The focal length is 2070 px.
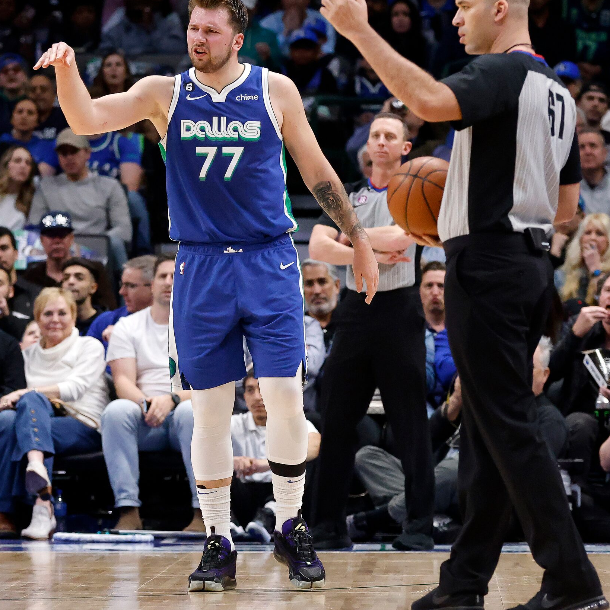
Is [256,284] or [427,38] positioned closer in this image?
[256,284]

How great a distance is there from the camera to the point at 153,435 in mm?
13042

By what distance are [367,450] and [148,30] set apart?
12770mm

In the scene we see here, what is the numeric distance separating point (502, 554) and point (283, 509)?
194cm

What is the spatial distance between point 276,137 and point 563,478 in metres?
4.39

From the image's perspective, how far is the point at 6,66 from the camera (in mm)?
22353

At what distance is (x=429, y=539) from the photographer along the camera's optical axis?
36.0ft

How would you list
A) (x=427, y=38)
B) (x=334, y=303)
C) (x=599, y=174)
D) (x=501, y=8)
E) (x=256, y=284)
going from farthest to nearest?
(x=427, y=38) → (x=599, y=174) → (x=334, y=303) → (x=256, y=284) → (x=501, y=8)

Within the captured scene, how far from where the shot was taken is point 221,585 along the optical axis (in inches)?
321

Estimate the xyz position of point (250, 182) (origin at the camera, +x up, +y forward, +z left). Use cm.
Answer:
(50, 840, 22)

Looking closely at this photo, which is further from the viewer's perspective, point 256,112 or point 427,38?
point 427,38

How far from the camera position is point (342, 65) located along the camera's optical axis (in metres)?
21.9

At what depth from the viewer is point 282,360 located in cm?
834

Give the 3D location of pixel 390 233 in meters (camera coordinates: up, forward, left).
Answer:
(0.37, 10.61, -0.44)

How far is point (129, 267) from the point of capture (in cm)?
1512

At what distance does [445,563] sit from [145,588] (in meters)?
1.63

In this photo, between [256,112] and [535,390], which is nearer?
[256,112]

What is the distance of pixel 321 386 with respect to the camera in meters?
12.0

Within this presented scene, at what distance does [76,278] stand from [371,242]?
5.64 metres

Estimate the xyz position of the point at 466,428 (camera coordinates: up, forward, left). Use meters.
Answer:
(-0.42, 7.10, -0.55)

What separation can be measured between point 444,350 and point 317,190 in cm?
498

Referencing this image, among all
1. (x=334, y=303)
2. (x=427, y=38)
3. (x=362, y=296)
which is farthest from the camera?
(x=427, y=38)

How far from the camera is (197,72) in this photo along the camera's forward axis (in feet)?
28.3
